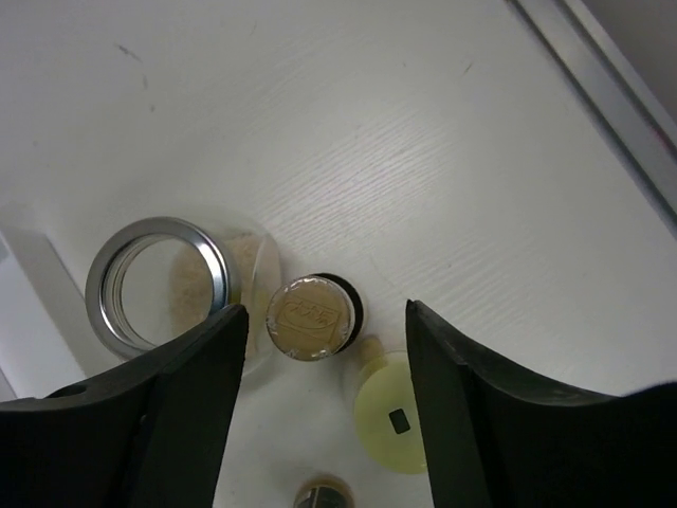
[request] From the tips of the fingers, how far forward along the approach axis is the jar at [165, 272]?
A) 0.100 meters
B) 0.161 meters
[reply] A) 0.100 meters
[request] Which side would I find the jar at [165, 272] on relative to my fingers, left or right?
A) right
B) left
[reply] B) left
